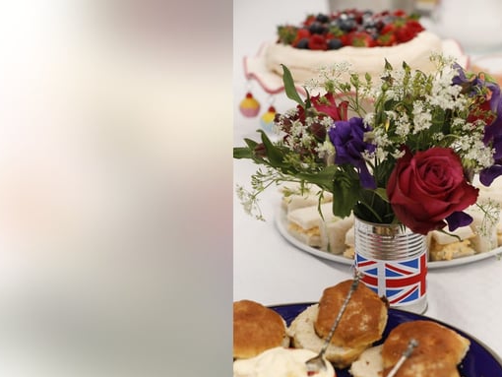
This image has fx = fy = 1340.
[request] Please estimate how far the plate of scones at (357, 370) lies from the flower bouquet at (393, 143).
[reply] About 0.22 m.
[request] Please estimate how far the berry topped cake at (351, 42) lies from the blue plate at (470, 368).
[reply] About 0.91 m.
[request] Please estimate how far the white plate at (430, 264) lies from the spot at pixel (302, 14).
[reply] About 0.80 m.
[request] Please estimate how far the spot at pixel (367, 241) lies from the spot at pixel (401, 237).
[reply] About 0.03 m.
[request] i need the depth for the flower bouquet
[reply] 1.26 m or so.
[request] What distance is the white plate at (430, 264) from the camera at?
[reply] Estimated at 1.42 m.
[request] the depth at the berry topped cake?
[reply] It's roughly 2.05 m from the lens.
[request] Depth reading at the spot at pixel (302, 14)?
[reply] 2.11 m or so.
